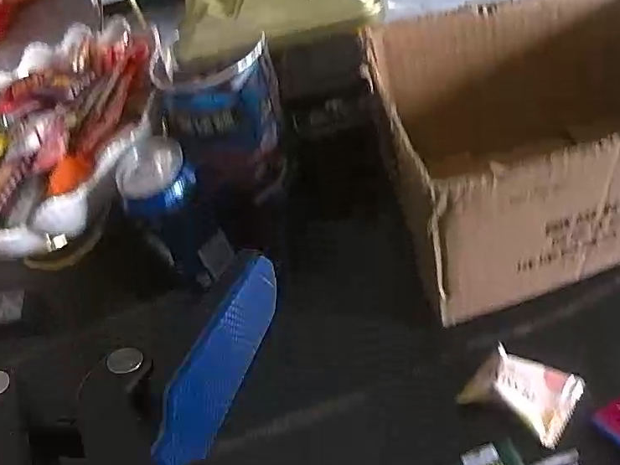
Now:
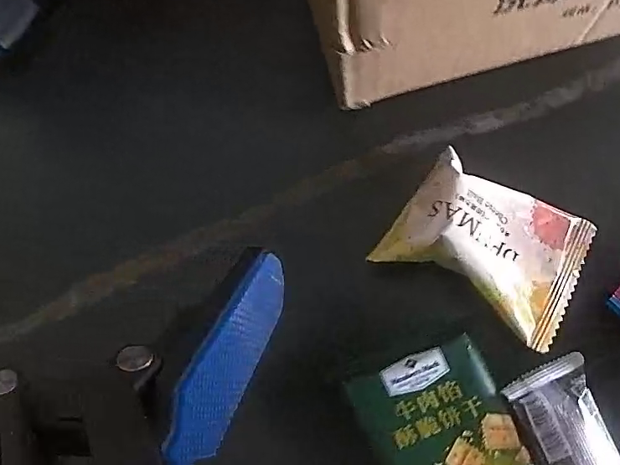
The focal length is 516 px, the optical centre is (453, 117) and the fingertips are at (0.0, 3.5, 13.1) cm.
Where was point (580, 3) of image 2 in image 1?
[566, 260]
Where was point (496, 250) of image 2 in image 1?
[523, 394]
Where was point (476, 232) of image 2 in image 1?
[512, 385]
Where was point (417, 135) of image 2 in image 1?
[483, 337]
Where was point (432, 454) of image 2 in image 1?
out of view
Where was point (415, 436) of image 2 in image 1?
out of view
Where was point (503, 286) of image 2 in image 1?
[528, 413]
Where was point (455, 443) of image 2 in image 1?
out of view
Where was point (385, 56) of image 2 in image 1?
[463, 298]
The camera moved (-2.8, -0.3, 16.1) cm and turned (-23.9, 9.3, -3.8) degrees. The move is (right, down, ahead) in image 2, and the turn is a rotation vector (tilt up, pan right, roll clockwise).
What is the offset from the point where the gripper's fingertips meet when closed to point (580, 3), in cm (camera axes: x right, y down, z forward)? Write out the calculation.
Match in image 1: (566, 260)
Lens distortion: small
Corrected for the turn = (566, 260) rotated by (23.9, -9.3, 3.8) degrees = (475, 44)
Disparity in x = 475 - 580 = -105 px
Pixels from centre = 475 - 453 = 22 px
Depth = (focal length * move right - pixels from centre * move ahead) / disparity = (516 * (-2.8) - 22 * 16.1) / (-105) = (-1444.8 - 354.2) / (-105) = -1799 / (-105) = 17.1 cm
Right of the camera ~ 4.4 cm
Down from the camera ~ -3.9 cm
From the fingertips = (right, down, depth) - fingertips = (4.4, -3.9, 17.1) - (0.0, 3.5, 13.1) = (4.4, -7.4, 4.0) cm
Would the fingertips close on that exact spot? no
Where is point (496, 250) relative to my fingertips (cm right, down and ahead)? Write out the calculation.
Match in image 1: (523, 394)
Lens distortion: too large to triangulate
Depth by eye ~ 15.9 cm
Right of the camera = (x - centre x) * depth / focal length = (496 - 453) * 15.9 / 516 = 1.3 cm
Down from the camera = (y - centre y) * depth / focal length = (250 - 117) * 15.9 / 516 = 4.1 cm
From the fingertips = (right, down, depth) - fingertips = (1.3, 4.1, 15.9) - (0.0, 3.5, 13.1) = (1.3, 0.6, 2.8) cm
Would the fingertips close on that exact spot? no
